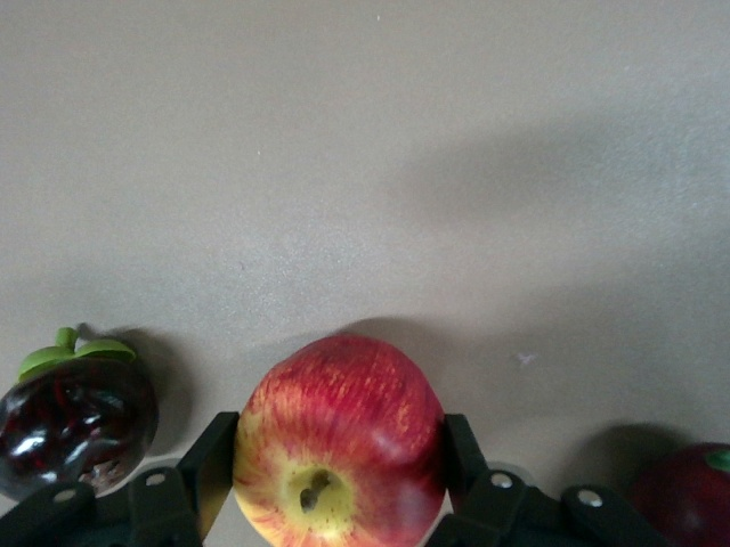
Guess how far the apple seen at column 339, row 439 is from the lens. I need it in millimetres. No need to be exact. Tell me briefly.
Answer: The apple seen at column 339, row 439 sits about 126 mm away.
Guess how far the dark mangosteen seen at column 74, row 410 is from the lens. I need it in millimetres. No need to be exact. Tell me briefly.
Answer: The dark mangosteen seen at column 74, row 410 sits about 164 mm away.
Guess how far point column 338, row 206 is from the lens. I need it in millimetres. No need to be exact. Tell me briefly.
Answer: Point column 338, row 206 sits about 183 mm away.
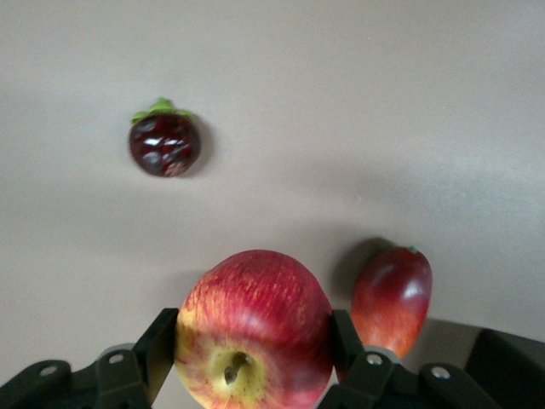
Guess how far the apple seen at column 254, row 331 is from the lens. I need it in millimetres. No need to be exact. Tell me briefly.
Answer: The apple seen at column 254, row 331 sits about 120 mm away.
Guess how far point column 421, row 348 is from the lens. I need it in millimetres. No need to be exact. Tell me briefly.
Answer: Point column 421, row 348 sits about 348 mm away.
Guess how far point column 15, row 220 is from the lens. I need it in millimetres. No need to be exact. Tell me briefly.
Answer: Point column 15, row 220 sits about 335 mm away.
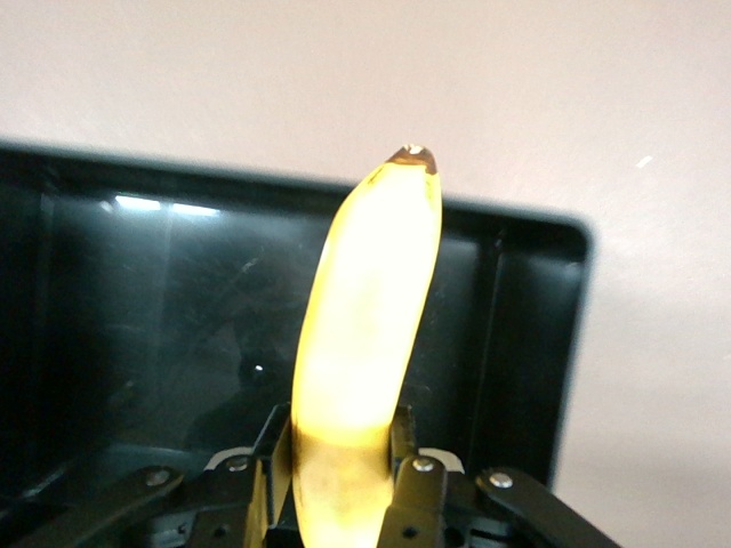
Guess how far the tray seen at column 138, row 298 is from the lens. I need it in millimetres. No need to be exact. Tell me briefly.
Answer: The tray seen at column 138, row 298 sits about 291 mm away.
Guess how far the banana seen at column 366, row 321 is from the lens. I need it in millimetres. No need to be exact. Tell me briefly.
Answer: The banana seen at column 366, row 321 sits about 125 mm away.
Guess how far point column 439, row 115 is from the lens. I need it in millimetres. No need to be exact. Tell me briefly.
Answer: Point column 439, row 115 sits about 284 mm away.
